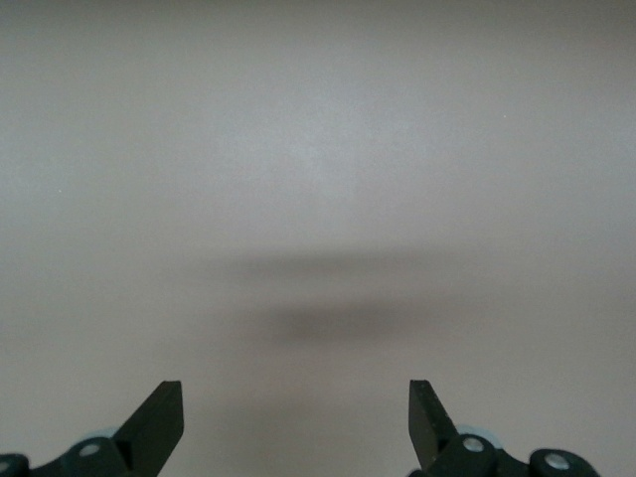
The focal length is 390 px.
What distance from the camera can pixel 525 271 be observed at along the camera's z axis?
1.627 feet

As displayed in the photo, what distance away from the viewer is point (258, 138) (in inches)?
18.98

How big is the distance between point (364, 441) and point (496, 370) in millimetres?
204

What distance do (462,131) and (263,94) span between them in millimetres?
251

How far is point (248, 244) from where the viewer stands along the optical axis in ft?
1.634

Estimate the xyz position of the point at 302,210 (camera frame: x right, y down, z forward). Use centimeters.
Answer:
(-2.3, -4.2, 49.2)

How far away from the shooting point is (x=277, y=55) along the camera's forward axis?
46.9cm

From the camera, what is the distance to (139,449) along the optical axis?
116 mm

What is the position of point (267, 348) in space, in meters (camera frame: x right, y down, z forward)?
(-0.071, 0.141, 0.514)

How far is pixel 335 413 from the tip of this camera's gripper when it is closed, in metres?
0.399

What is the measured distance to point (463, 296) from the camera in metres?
0.501

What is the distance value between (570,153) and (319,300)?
1.204 ft

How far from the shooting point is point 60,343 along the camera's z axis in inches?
20.41

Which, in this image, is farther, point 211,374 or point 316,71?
point 211,374

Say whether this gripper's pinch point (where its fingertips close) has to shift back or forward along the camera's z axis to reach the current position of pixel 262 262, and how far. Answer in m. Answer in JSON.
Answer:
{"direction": "forward", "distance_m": 0.336}

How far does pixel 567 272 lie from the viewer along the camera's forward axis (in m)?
0.495

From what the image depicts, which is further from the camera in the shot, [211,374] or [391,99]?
[211,374]

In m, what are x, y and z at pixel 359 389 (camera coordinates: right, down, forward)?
(0.051, 0.197, 0.518)

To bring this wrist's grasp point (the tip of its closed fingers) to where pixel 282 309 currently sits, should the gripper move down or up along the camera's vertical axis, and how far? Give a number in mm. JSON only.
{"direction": "down", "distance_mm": 25}

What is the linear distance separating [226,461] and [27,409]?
0.285 meters

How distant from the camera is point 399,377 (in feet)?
1.690

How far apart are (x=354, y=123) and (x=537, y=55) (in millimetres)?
236

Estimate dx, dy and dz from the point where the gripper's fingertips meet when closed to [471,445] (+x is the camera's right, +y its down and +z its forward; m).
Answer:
(0.051, -0.008, -0.062)

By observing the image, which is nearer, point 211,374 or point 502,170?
point 502,170

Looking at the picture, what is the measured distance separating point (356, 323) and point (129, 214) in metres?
0.327
